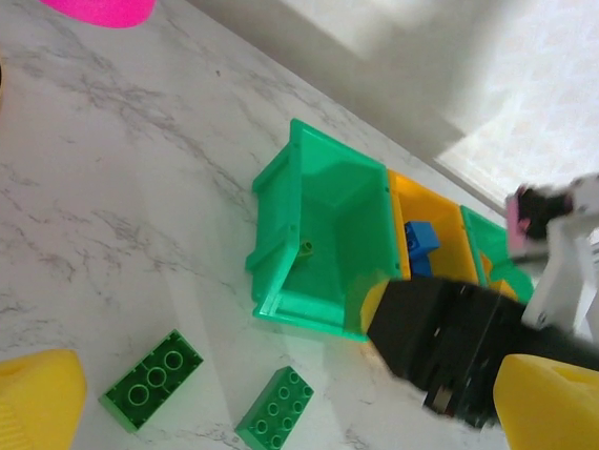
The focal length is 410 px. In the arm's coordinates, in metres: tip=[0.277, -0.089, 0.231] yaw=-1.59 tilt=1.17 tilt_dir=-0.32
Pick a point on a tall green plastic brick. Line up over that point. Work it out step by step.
Tall green plastic brick: at (141, 392)
Where the gripper would land: (87, 449)
Gap right in the image ≈ 0.021 m
Gap up in the image ≈ 0.033 m
Image right, in the arm's axes = (cos(yaw), sin(yaw)) = (cos(-1.59), sin(-1.59)) = (-0.019, -1.000)
Image up, in the arm's axes = (-sin(yaw), cos(yaw)) = (1.000, -0.019)
Move = gap right × image right + gap up × image up = 0.021 × (-0.019, -1.000) + 0.033 × (1.000, -0.019) = (0.033, -0.022) m
Goal = tip + move = (0.277, -0.089) + (0.033, -0.022) = (0.310, -0.111) m
Length of the move = √(0.033² + (-0.022)²) = 0.040 m
Lined up already (within 0.02 m)? 0.040 ≥ 0.02, so no
